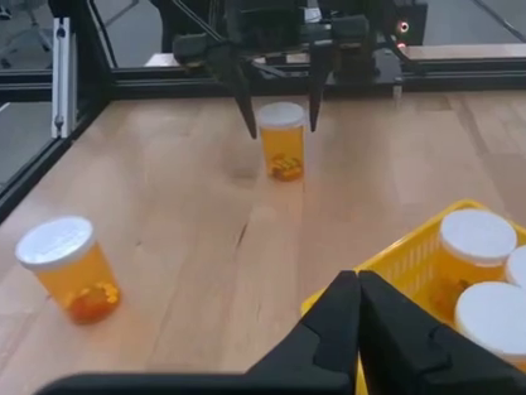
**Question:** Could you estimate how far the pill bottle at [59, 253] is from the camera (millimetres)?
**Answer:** 254 millimetres

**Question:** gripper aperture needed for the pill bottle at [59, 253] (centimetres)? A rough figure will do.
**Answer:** 4 centimetres

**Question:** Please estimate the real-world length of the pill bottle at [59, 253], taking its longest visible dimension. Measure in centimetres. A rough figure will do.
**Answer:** 8 centimetres

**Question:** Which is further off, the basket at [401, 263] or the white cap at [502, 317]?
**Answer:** The basket

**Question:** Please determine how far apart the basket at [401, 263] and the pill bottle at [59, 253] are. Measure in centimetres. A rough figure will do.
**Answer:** 22 centimetres

